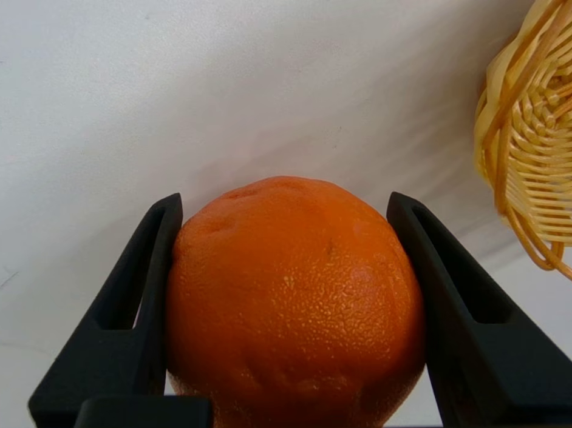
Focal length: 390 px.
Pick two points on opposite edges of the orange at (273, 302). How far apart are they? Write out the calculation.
Real size ≈ 6.0 cm
Endpoints: (165, 305), (421, 300)
Size in pixels = √((421 - 165)² + (305 - 300)²) = 256 px
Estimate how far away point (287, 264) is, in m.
0.082
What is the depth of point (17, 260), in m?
0.164
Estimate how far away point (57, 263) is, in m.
0.166
